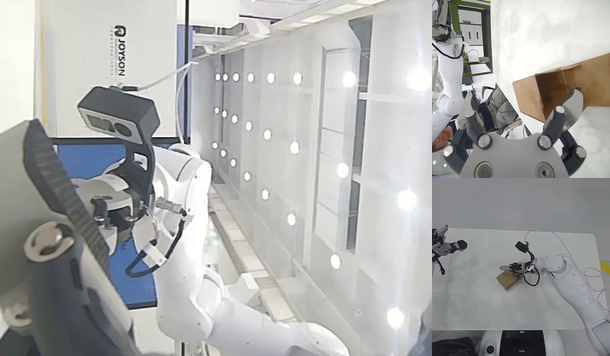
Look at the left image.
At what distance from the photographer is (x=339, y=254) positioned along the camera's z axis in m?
6.191

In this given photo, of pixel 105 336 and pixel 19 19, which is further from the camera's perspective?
pixel 19 19

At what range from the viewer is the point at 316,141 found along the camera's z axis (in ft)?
21.144

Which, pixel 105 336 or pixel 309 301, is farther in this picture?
pixel 309 301

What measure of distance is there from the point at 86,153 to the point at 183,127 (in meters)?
0.819

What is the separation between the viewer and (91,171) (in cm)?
336.6

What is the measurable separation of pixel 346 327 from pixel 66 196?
6678mm

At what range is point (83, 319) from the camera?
0.077m

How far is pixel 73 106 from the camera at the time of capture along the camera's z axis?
3.184 m

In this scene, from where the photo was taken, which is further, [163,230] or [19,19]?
[19,19]

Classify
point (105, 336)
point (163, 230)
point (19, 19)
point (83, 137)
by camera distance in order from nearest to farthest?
point (105, 336) → point (163, 230) → point (19, 19) → point (83, 137)

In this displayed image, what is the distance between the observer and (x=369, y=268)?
5643mm

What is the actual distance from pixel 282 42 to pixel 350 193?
299.7cm

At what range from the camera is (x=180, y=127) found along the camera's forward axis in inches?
137.12

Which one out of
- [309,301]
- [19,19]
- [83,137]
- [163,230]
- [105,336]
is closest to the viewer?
[105,336]

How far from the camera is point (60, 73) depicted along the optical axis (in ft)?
10.191

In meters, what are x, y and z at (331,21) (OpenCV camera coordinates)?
(1.856, -2.528, 5.946)

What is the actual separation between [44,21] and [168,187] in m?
3.069

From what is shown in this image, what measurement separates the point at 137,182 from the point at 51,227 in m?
0.353

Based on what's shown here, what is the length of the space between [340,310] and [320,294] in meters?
0.407

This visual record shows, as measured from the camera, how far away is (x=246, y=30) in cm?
653.9

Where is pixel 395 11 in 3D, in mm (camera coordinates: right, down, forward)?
(2486, -2308, 4964)

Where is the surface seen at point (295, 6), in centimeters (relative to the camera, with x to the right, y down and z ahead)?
(127.3, -277.5, 600.7)
